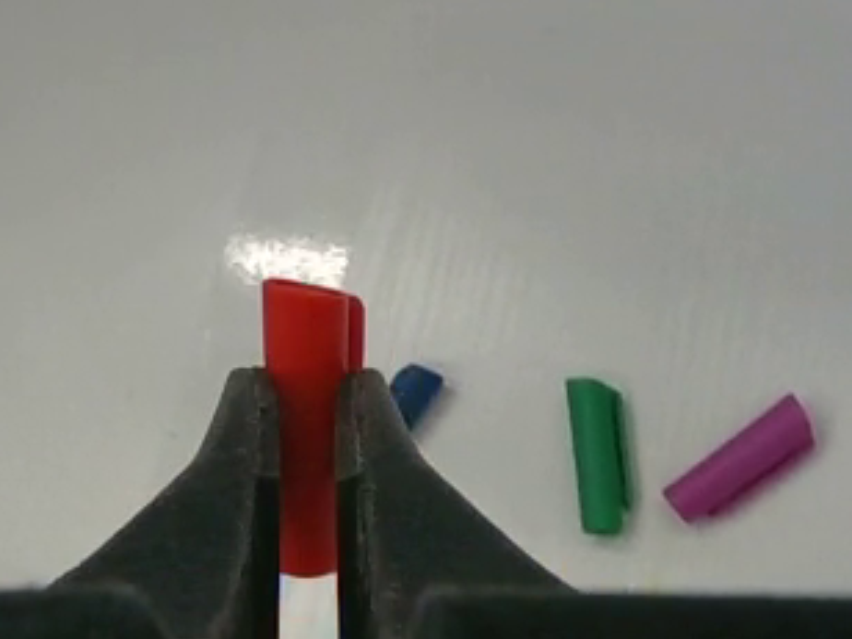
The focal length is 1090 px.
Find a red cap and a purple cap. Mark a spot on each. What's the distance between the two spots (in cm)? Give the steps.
Red cap: at (311, 325), depth ≈ 13.8 cm
Purple cap: at (778, 435), depth ≈ 27.2 cm
Gap across the image ≈ 12.1 cm
Depth gap = 27.2 - 13.8 = 13.4 cm
Straight-line distance = sqrt(gap across the image^2 + depth gap^2) = sqrt(12.1^2 + 13.4^2) = 18.1 cm
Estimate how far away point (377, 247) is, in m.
0.348
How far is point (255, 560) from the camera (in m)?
0.085
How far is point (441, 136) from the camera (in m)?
0.352
